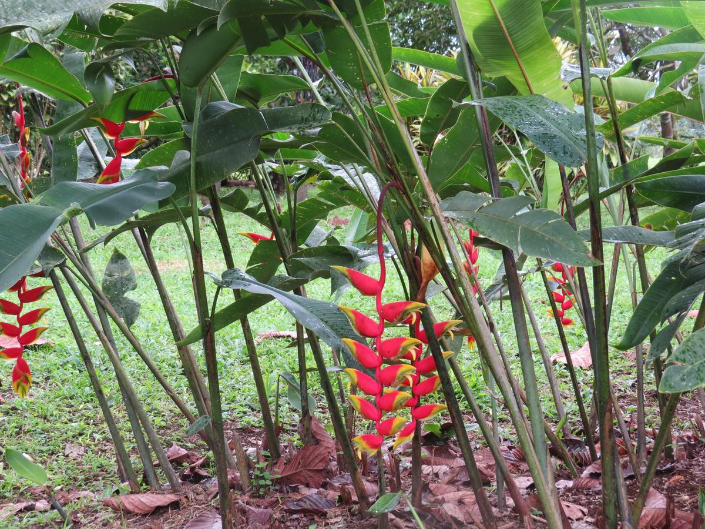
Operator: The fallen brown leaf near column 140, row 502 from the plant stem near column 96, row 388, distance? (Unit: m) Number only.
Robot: 0.35
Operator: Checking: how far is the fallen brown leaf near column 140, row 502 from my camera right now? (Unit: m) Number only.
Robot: 2.35
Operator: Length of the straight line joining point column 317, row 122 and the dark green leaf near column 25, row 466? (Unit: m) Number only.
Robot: 1.01
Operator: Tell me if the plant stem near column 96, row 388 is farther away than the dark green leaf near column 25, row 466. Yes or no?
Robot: yes
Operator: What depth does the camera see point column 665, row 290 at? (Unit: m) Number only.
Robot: 1.75
